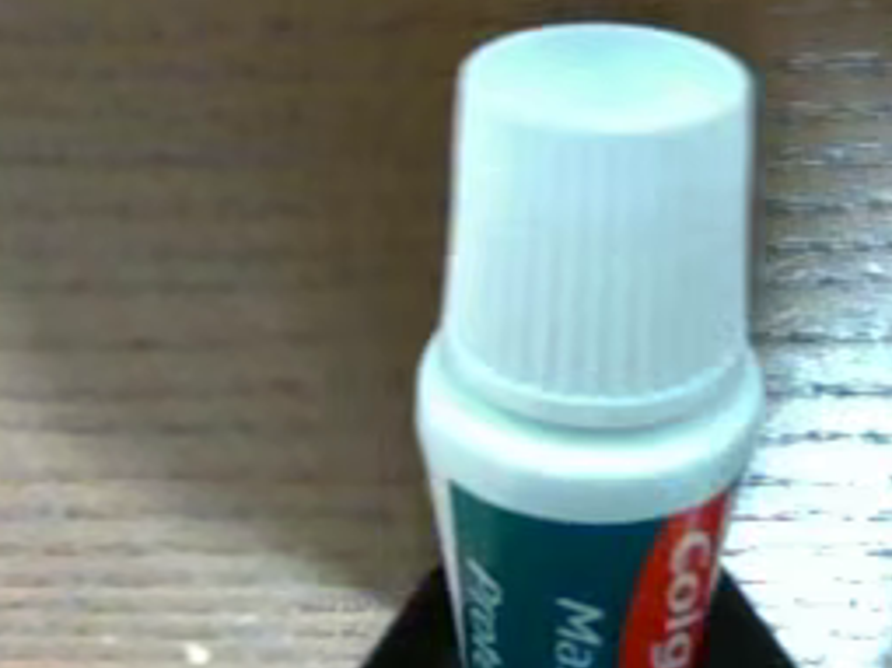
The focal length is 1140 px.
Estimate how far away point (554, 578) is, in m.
0.07
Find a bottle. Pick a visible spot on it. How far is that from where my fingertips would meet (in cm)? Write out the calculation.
Where the fingertips would meet: pixel (539, 618), depth ≈ 9.5 cm
Bottle: pixel (592, 403), depth ≈ 6.4 cm
Forward = object depth − fingertip depth = 6.4 − 9.5 = -3.1 cm
Right of the fingertips ≈ 0.3 cm
Down from the fingertips ≈ -2.3 cm
Total distance = √(forward² + right² + down²) = √((-3.1)² + 0.3² + (-2.3)²) = 3.9 cm
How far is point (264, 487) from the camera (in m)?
0.09
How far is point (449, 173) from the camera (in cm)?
8.0
